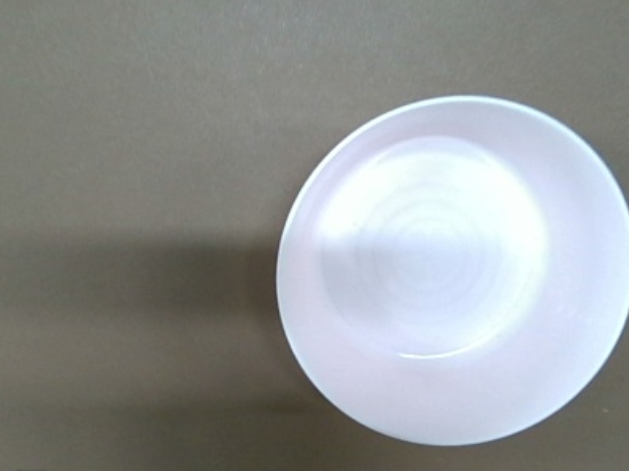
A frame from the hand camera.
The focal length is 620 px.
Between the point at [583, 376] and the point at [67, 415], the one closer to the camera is the point at [583, 376].
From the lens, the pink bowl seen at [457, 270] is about 252 mm away.
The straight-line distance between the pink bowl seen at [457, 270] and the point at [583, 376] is 60 mm.
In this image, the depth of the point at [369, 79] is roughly 241 mm.
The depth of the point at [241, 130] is 241 mm.
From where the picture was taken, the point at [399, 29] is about 239 mm away.
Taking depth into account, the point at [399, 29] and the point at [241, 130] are 71 mm apart.
